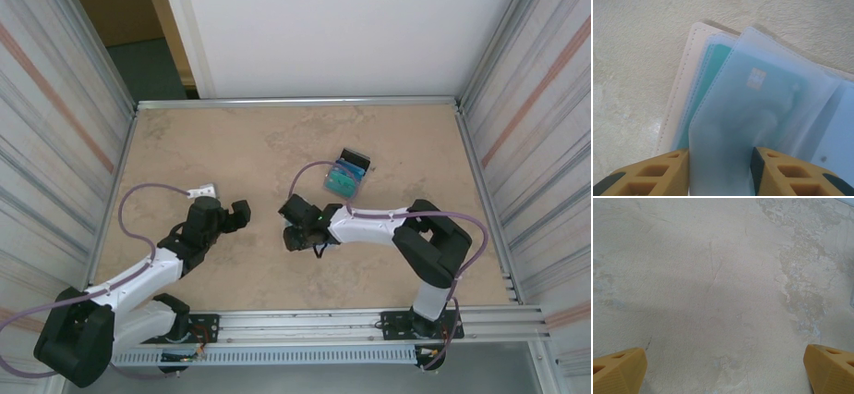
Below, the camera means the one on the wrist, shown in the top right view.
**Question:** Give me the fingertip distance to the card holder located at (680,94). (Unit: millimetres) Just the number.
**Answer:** 46

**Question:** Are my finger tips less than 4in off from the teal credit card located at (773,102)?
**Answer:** Yep.

